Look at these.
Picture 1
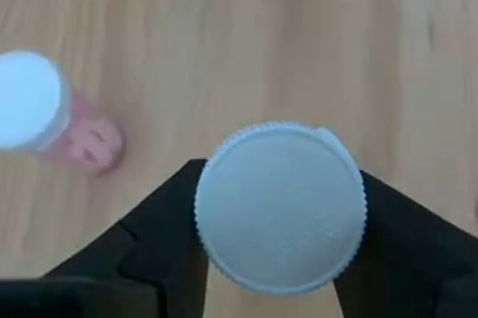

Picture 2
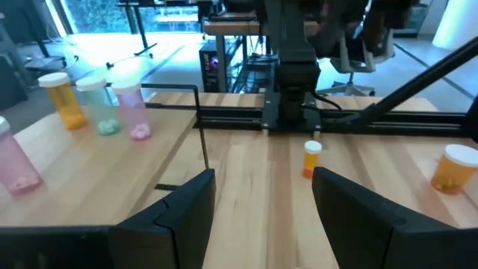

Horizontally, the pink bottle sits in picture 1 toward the left.
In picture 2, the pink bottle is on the left.
